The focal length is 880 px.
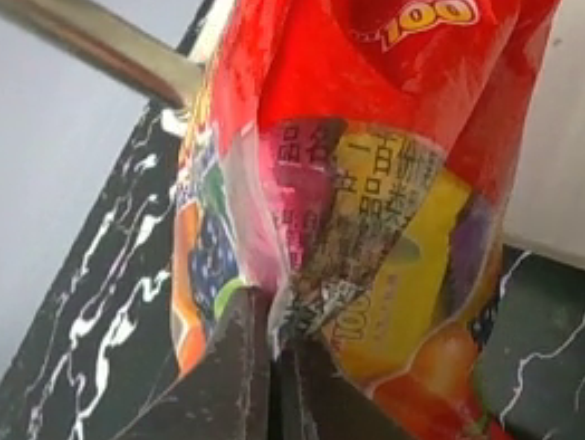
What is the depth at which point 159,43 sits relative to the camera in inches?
14.98

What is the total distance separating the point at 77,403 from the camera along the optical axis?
0.51m

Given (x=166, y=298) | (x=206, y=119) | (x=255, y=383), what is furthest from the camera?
(x=166, y=298)

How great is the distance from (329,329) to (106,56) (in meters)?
0.27

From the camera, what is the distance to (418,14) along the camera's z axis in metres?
0.13

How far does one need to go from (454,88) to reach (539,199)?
128mm

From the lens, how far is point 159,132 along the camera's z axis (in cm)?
54.7

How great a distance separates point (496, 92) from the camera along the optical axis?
0.454ft

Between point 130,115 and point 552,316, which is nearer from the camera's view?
point 552,316

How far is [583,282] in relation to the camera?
0.30 metres

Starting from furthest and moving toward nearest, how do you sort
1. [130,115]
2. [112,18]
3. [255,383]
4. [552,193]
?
[130,115]
[112,18]
[552,193]
[255,383]

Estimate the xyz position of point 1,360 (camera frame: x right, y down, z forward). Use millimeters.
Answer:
(-213, 103, 636)

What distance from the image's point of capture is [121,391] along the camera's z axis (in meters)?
0.48

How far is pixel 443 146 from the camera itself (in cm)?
12.6

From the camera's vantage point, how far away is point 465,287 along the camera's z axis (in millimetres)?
137

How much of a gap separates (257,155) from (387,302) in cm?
2.8

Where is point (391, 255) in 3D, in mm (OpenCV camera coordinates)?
(14, 5, 127)

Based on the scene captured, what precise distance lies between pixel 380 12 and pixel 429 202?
29 mm

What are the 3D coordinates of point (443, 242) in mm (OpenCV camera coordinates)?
(23, 3, 132)

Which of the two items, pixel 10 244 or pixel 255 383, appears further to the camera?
pixel 10 244

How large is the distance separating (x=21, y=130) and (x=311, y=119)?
1.681ft

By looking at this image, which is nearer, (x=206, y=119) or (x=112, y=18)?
(x=206, y=119)
